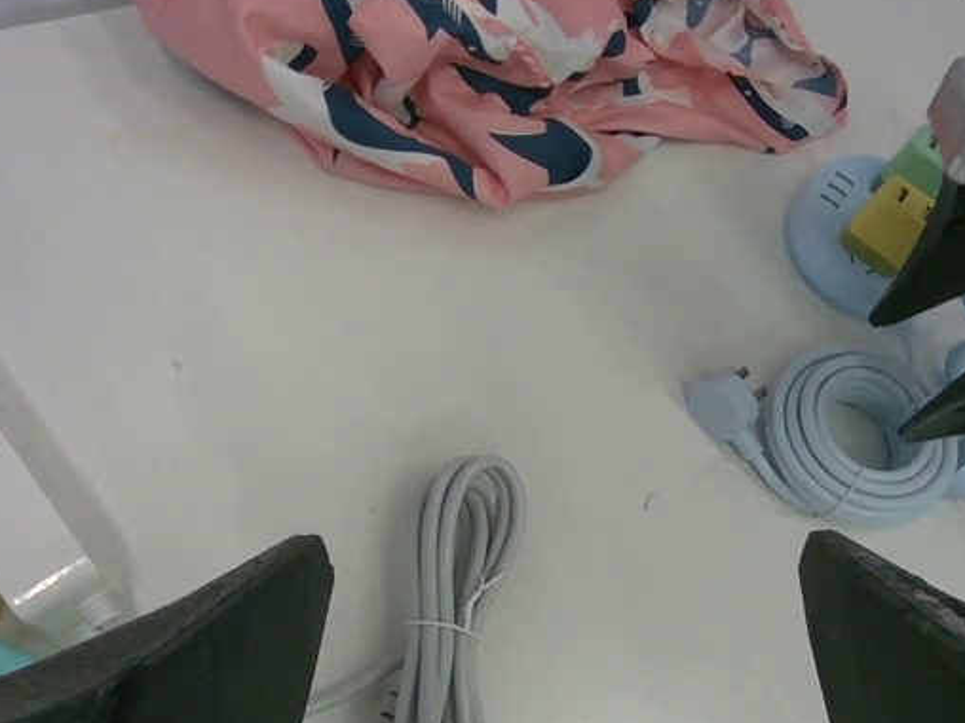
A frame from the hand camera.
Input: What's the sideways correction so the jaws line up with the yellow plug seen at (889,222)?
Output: Something like 18.2 centimetres right.
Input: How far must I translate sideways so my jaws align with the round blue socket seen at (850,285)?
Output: Looks like 17.0 centimetres right.
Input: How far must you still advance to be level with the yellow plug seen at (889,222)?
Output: Looks like 31.1 centimetres.
